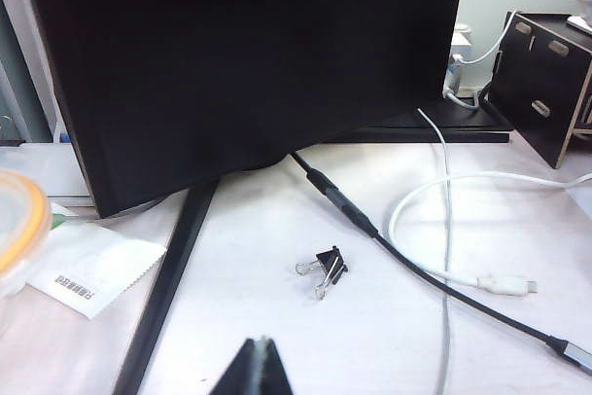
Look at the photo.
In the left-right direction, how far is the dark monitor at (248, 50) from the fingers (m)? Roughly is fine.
0.03 meters left or so.

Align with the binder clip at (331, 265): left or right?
I'm going with right.

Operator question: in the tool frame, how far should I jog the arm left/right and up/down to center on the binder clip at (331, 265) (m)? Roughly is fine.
Shift 0.03 meters right and 0.12 meters down.

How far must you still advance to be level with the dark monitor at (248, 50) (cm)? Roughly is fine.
That'd be 25 centimeters.

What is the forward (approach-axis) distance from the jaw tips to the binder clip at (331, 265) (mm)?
Roughly 175 millimeters.

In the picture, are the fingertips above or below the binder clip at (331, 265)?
The fingertips appear below the binder clip at (331, 265) in the picture.

